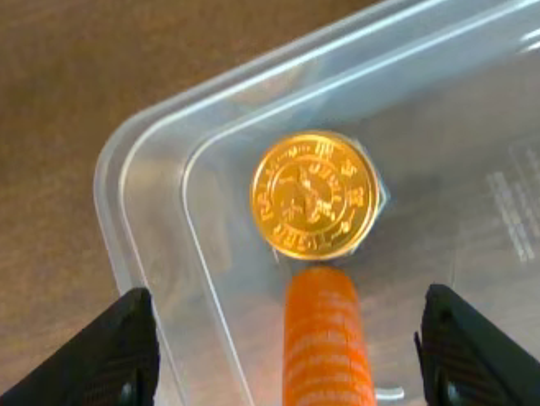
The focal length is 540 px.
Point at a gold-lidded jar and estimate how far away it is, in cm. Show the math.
Pixel: (315, 196)
Edges: (286, 254), (344, 136)
Size in pixels = √((344 - 286)² + (254 - 136)²) = 131 px
Actual size ≈ 4.0 cm
Distance = focal length · actual size / size in pixels = 540 · 4.0 / 131 = 16.5 cm
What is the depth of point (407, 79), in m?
0.213
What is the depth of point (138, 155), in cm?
12.9
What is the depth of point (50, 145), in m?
0.245
